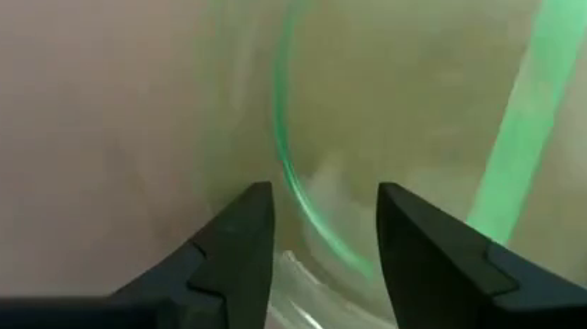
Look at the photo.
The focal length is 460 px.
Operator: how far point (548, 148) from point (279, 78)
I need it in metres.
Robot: about 0.098 meters
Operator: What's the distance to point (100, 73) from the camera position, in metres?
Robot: about 0.089 meters
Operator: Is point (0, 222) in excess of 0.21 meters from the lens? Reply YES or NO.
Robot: NO
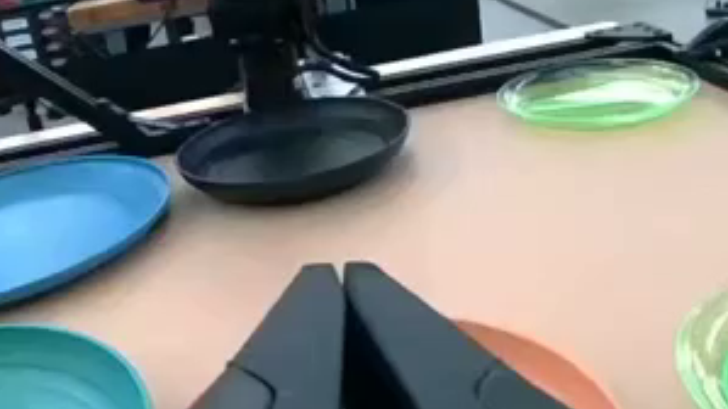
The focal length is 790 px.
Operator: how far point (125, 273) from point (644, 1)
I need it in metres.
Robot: about 3.473 meters
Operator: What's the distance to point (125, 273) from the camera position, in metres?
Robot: about 0.519 meters
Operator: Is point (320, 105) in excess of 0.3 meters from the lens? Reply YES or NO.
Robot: YES
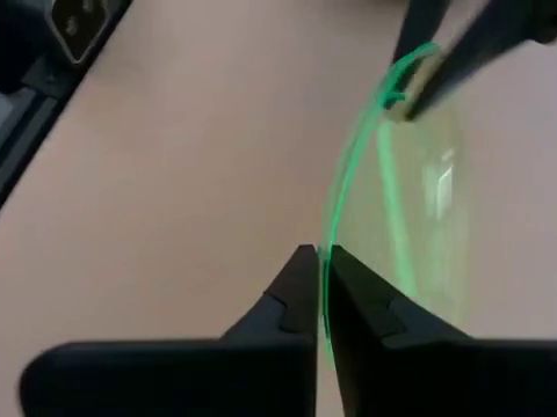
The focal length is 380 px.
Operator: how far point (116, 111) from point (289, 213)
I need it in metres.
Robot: about 0.123 meters
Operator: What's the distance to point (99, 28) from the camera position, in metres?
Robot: about 0.231 meters
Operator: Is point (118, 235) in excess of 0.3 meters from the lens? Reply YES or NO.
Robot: NO
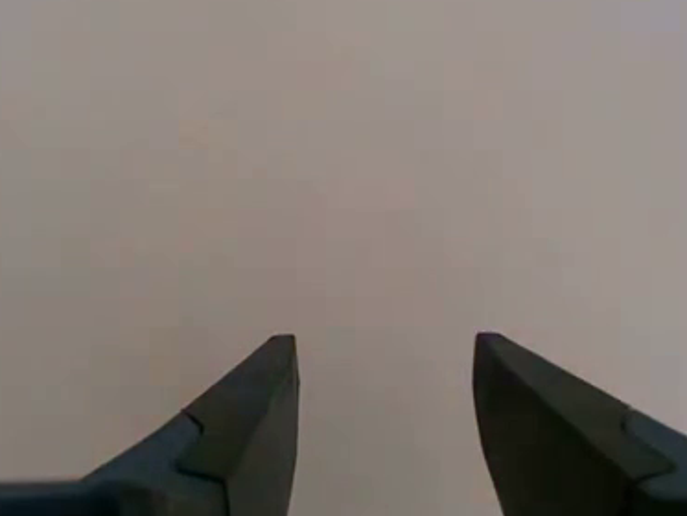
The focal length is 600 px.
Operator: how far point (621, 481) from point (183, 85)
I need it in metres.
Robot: about 0.132 meters
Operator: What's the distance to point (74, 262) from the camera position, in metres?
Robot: about 0.138 meters
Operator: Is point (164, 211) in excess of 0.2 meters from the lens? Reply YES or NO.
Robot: NO
